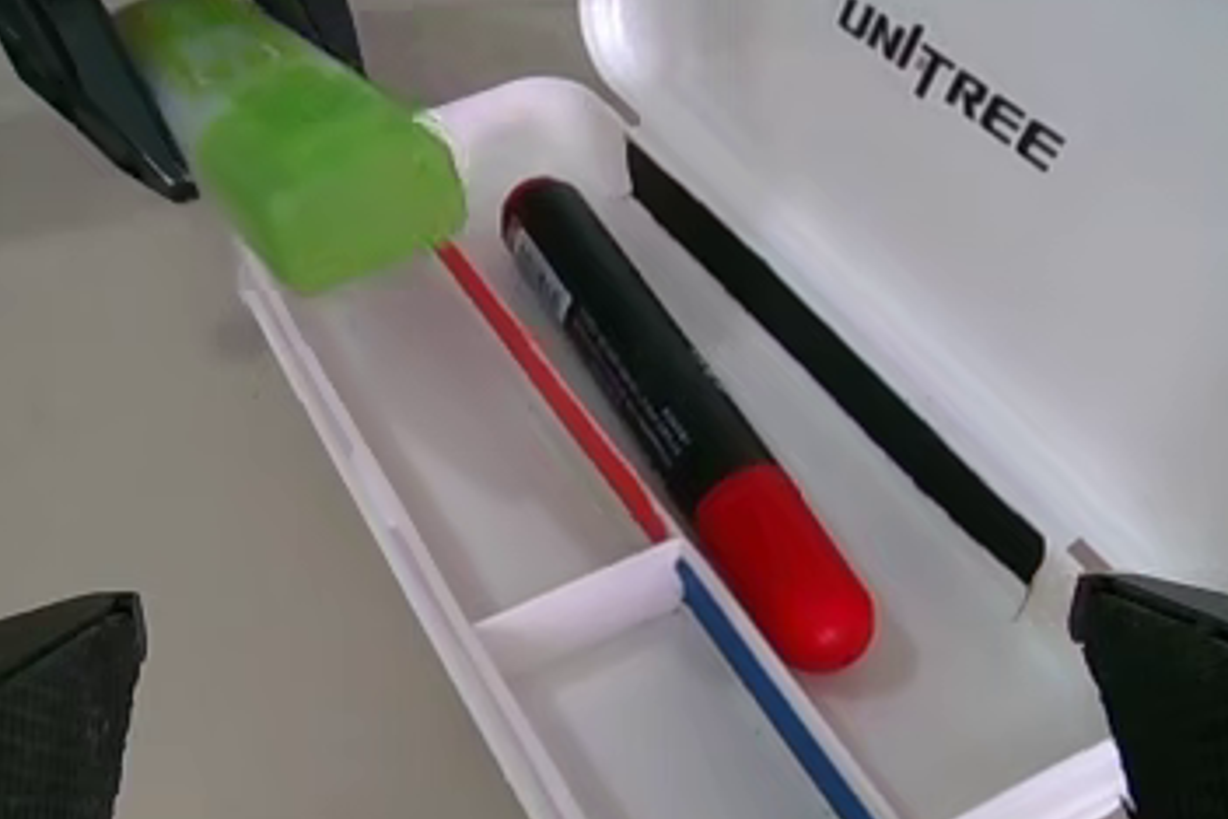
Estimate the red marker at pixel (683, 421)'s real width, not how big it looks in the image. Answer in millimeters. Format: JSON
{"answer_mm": 17}
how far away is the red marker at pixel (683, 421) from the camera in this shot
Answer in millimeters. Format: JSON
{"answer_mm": 235}
